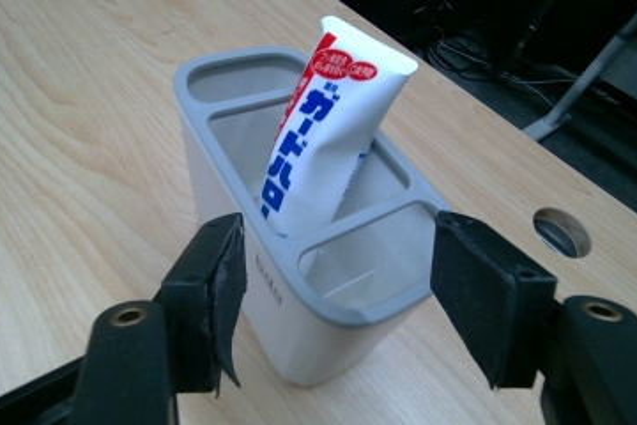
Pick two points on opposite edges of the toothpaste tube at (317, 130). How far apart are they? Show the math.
Physical size: about 3.7 cm
Opposite edges: (285, 113), (363, 155)
Size in the image = sqrt((363 - 285)^2 + (155 - 113)^2) = 89 px
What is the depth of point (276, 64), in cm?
20.0
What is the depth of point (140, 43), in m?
0.371
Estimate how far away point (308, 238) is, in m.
0.137
